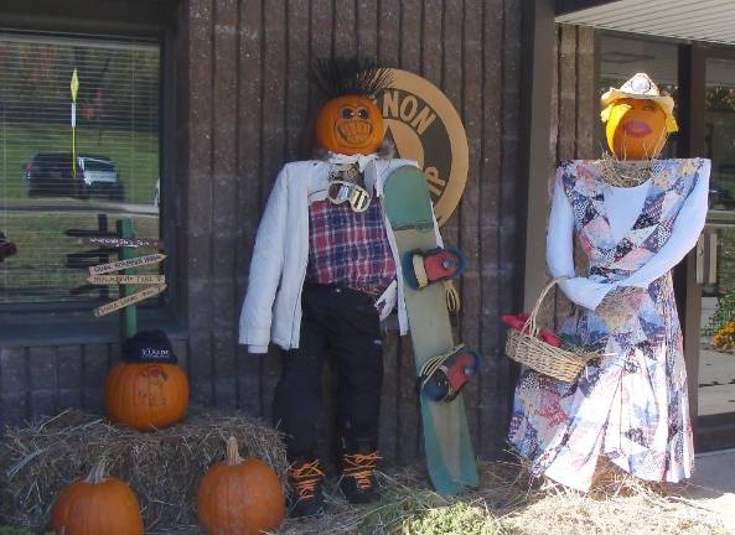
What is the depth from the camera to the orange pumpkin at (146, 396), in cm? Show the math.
Edges: (104, 396), (189, 396)
Actual span across the view ≈ 33.4 cm
Span in the image = 189 - 104 = 85 px
Focal length ≈ 1050 px
Depth = focal length · actual span / span in the image = 1050 · 33.4 / 85 = 412.6 cm
